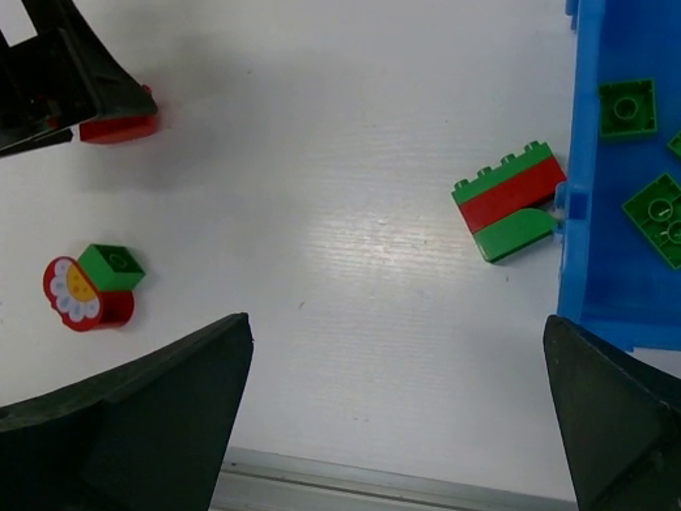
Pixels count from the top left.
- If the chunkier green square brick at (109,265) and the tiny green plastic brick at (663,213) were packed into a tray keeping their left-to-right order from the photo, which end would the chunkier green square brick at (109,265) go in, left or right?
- Left
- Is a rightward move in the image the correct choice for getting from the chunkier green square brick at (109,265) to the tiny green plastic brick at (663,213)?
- Yes
